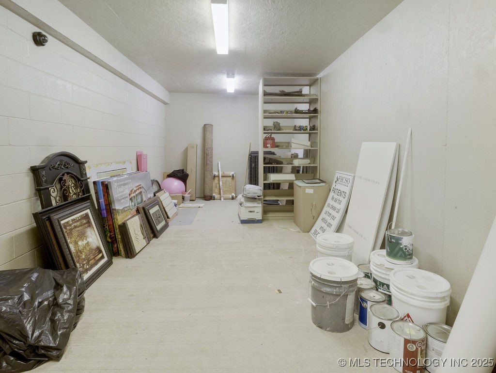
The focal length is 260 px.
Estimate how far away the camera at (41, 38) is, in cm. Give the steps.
Opposite edges: (32, 38), (48, 38)
Physical span ≈ 13.0 cm
Span in pixels = 48 - 32 = 16 px
Distance from the camera = focal length · physical span / span in pixels = 260 · 13.0 / 16 = 211.2 cm
